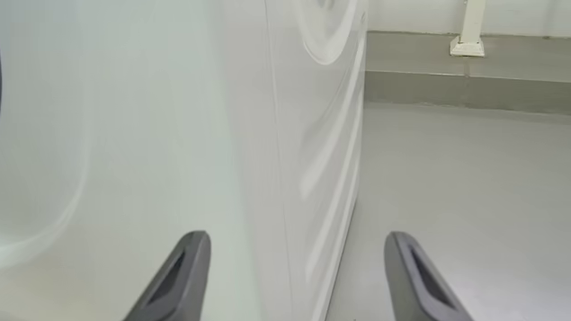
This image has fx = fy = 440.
**Question:** Depth of the spot at pixel (521, 117) from the viewer? Tell me briefly.
**Answer:** Around 865 mm.

**Question:** Depth of the spot at pixel (262, 298) from the viewer? Tell me briefly.
**Answer:** Around 252 mm.

**Question:** Depth of the spot at pixel (514, 124) from the viewer? Tell me briefly.
**Answer:** Around 850 mm.

**Question:** Depth of the spot at pixel (227, 246) from the viewer? Tell me briefly.
**Answer:** Around 230 mm.

**Question:** Depth of the spot at pixel (218, 22) from the viewer? Tell me briefly.
**Answer:** Around 161 mm.

